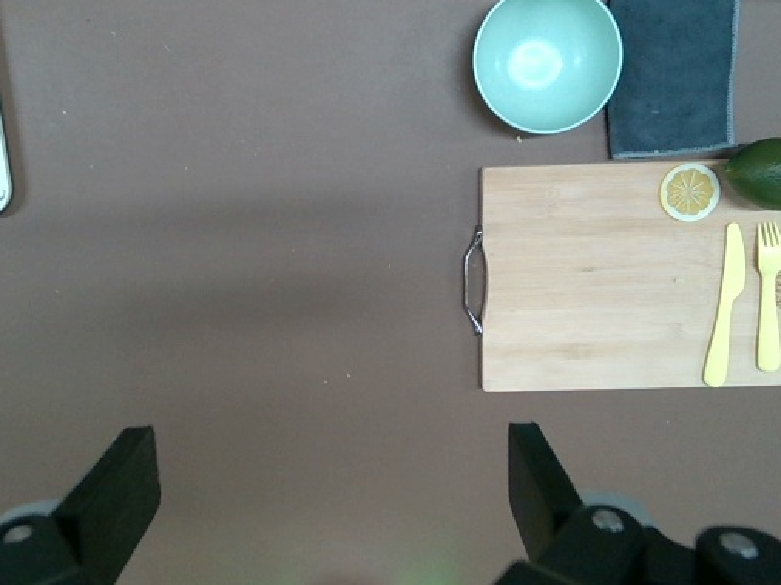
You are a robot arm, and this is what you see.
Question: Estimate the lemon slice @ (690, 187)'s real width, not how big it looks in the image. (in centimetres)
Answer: about 6 centimetres

